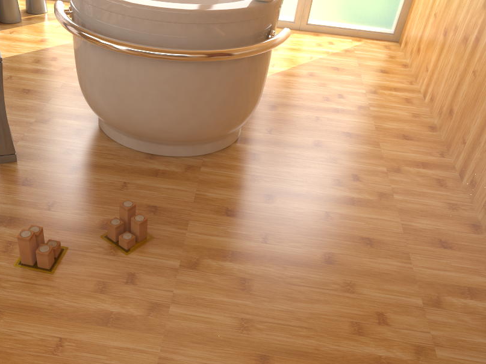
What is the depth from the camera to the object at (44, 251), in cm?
180.9
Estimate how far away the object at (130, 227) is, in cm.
191.8
